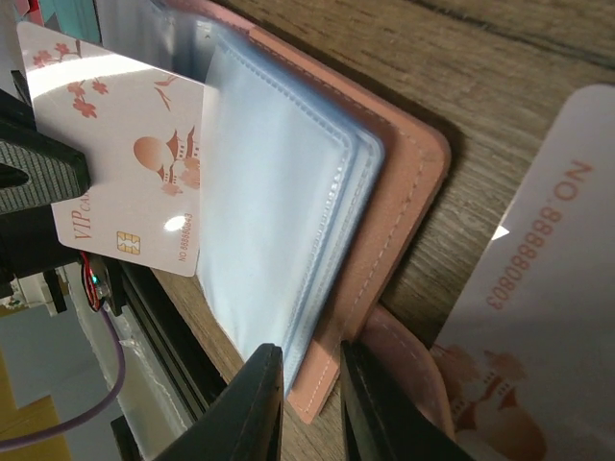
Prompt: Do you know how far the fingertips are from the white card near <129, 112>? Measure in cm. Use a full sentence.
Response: The white card near <129, 112> is located 8.8 cm from the end effector's fingertips.

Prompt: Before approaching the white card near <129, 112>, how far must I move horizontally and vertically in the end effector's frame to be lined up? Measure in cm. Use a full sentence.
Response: Aligning the claw with the white card near <129, 112> in the gripper's own frame takes 5.3 cm left and 5.7 cm up.

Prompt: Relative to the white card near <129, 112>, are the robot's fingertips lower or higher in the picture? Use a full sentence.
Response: In the picture, the robot's fingertips appear lower than the white card near <129, 112>.

